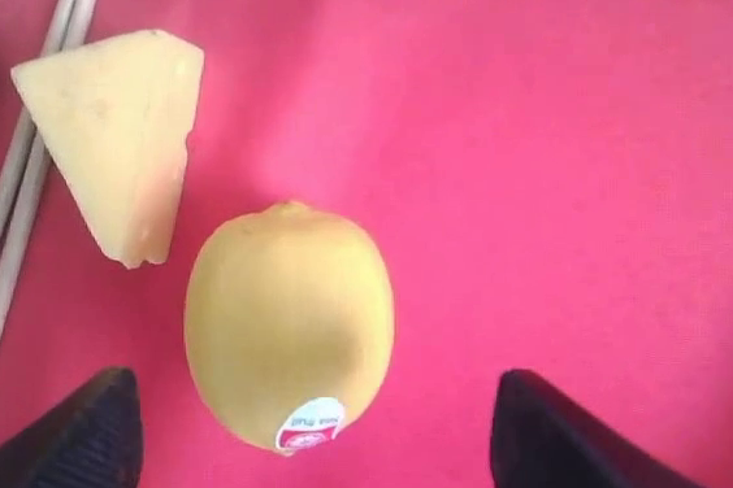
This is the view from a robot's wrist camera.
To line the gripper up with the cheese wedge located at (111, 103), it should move 2 inches left and 2 inches up.
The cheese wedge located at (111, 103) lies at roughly 7 inches from the camera.
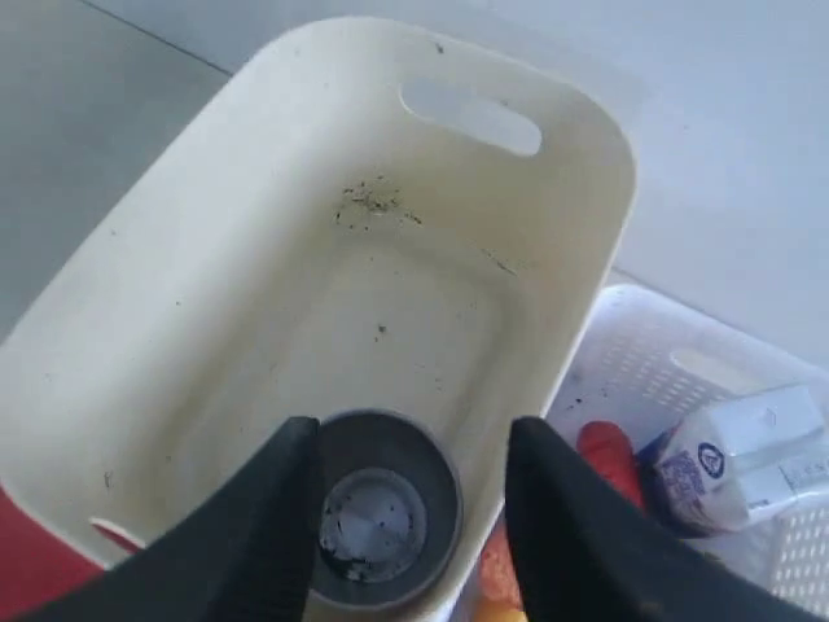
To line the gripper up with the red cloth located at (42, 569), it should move 7 inches left and 7 inches down.
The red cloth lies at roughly 12 inches from the camera.
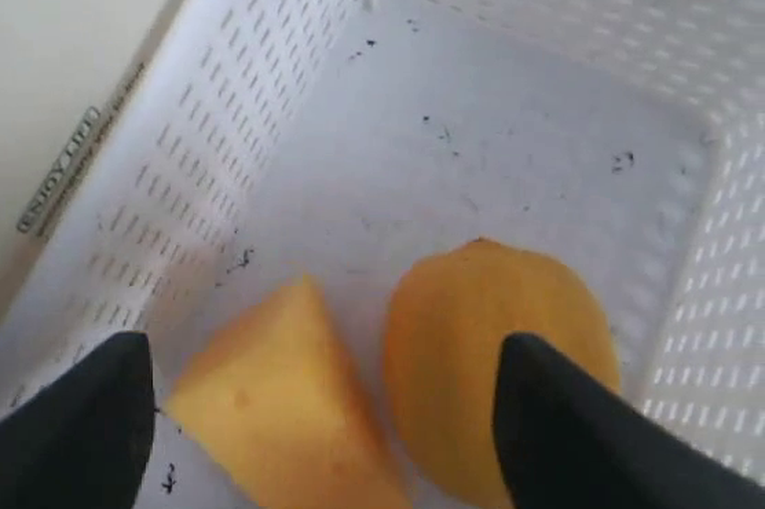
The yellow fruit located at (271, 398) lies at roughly 7 inches from the camera.
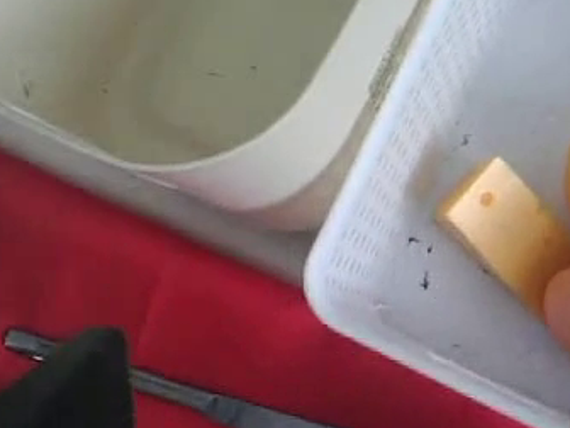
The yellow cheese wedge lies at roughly 13 inches from the camera.
